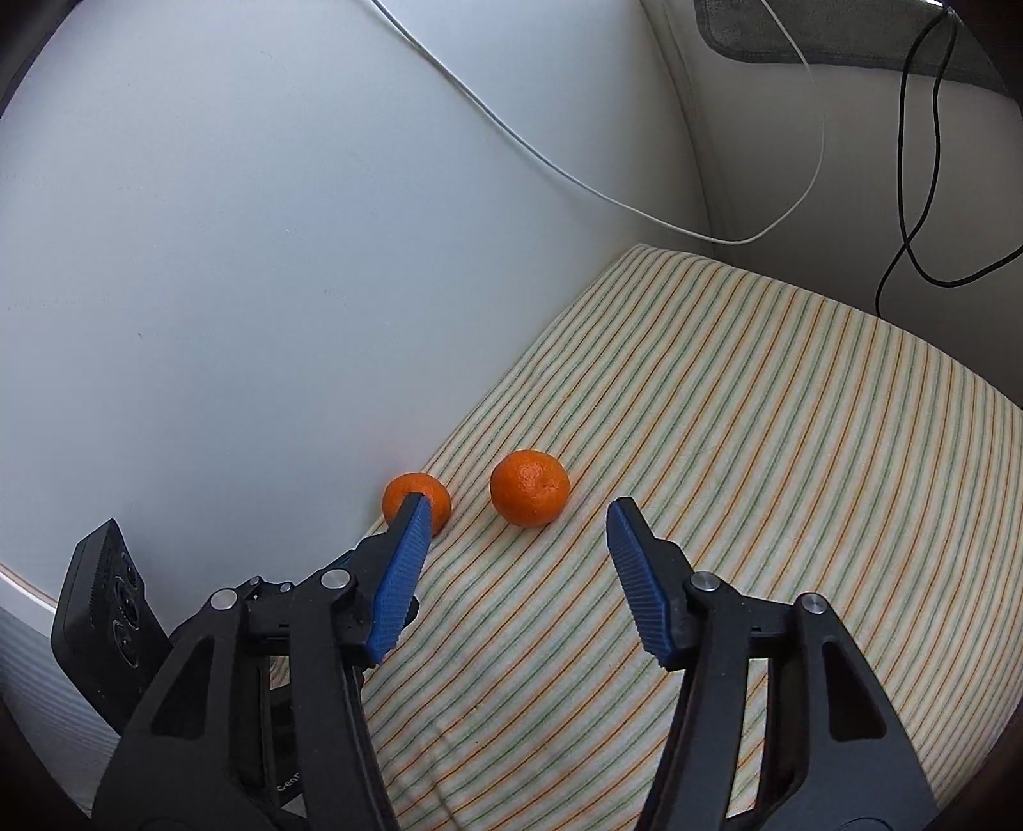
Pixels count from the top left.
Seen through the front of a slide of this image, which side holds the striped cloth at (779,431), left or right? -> right
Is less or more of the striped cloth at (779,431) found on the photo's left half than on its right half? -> less
